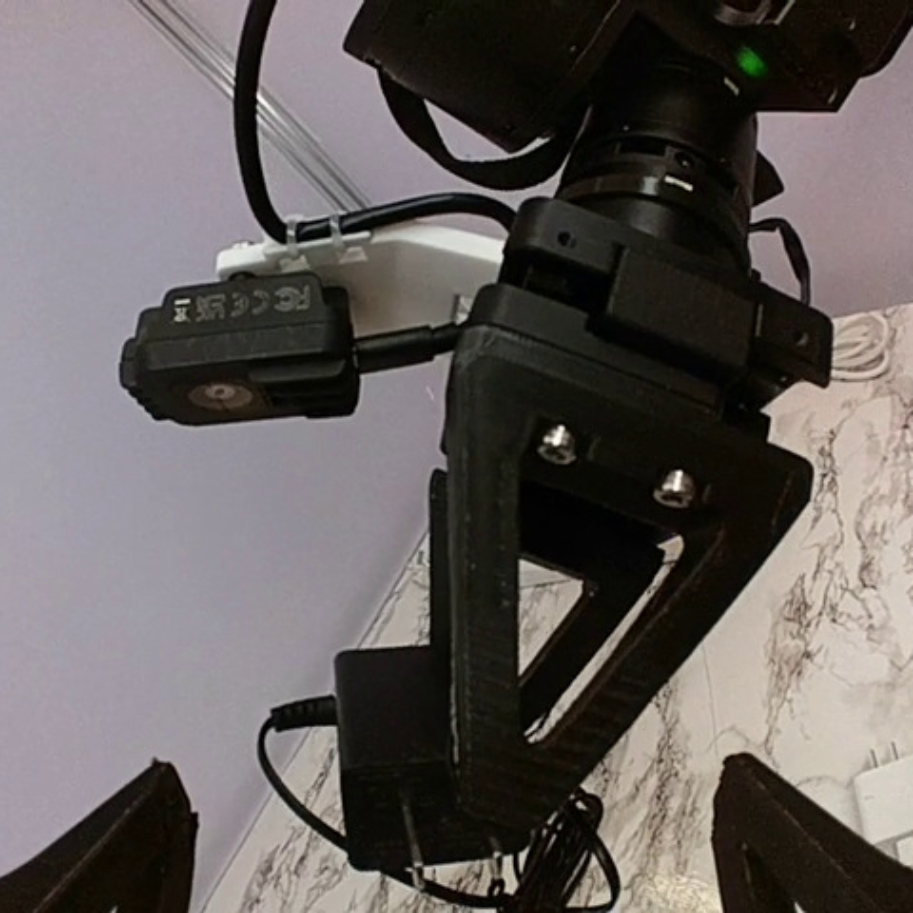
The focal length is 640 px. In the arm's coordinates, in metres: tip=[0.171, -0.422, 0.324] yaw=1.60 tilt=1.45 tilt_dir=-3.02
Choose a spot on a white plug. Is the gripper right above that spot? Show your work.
White plug: pixel (896, 803)
Going straight down, the gripper lands at: (469, 812)
Offset right in the picture ~ 0.066 m
Offset up in the picture ~ 0.060 m
Picture right, in the arm's axes = (cos(yaw), sin(yaw)) = (cos(1.60), sin(1.60)) = (-0.029, 1.000)
Picture up, in the arm's axes = (-sin(yaw), cos(yaw)) = (-1.000, -0.029)
Move = offset right * picture right + offset up * picture up = 0.066 * (-0.029, 1.000) + 0.060 * (-1.000, -0.029) = (-0.062, 0.064) m
Goal = tip + move = (0.171, -0.422) + (-0.062, 0.064) = (0.109, -0.358) m
Distance to move = sqrt((-0.062)**2 + 0.064**2) = 0.089 m
Lined up (within 0.02 m)? 0.089 >= 0.02, so no
